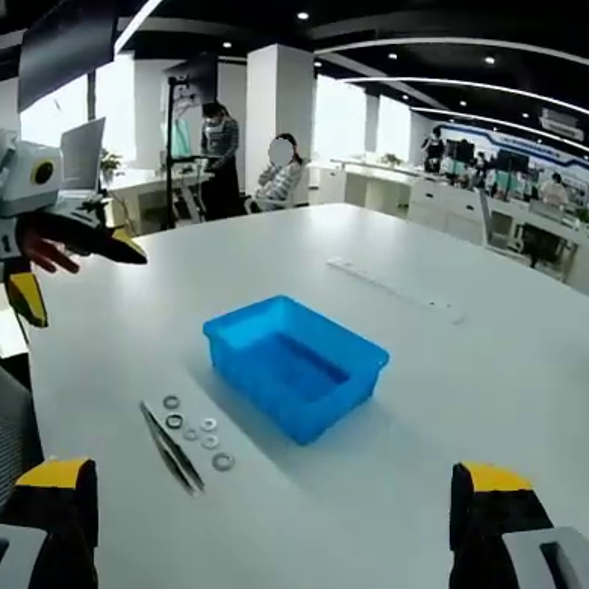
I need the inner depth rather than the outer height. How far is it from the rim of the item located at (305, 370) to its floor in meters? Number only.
0.053

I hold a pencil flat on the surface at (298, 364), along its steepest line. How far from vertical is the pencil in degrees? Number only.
88

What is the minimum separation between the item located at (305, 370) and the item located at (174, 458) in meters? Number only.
0.080

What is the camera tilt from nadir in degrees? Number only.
63

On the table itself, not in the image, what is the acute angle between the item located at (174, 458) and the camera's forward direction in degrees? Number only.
43

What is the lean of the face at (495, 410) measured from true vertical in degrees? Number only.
90

